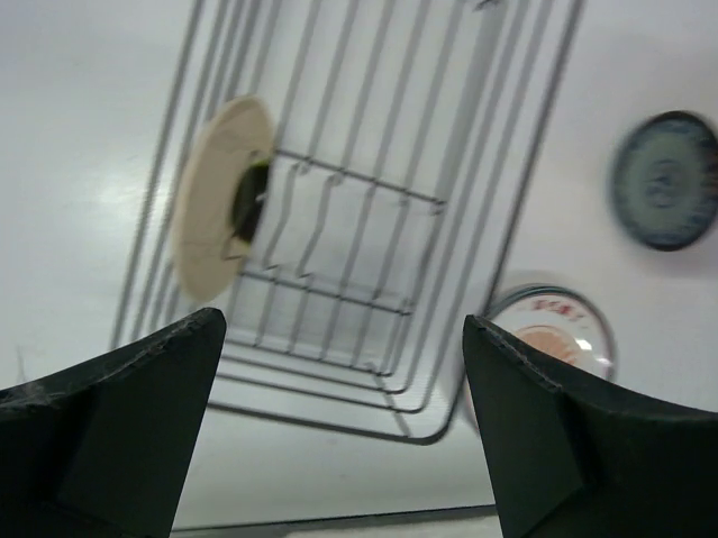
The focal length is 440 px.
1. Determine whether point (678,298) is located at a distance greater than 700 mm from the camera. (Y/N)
N
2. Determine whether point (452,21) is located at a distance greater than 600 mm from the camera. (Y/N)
N
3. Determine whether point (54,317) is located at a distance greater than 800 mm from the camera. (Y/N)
N
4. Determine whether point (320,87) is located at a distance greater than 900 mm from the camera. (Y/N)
N
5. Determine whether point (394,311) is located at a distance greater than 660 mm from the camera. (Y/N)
N
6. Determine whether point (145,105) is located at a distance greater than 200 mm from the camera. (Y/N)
Y
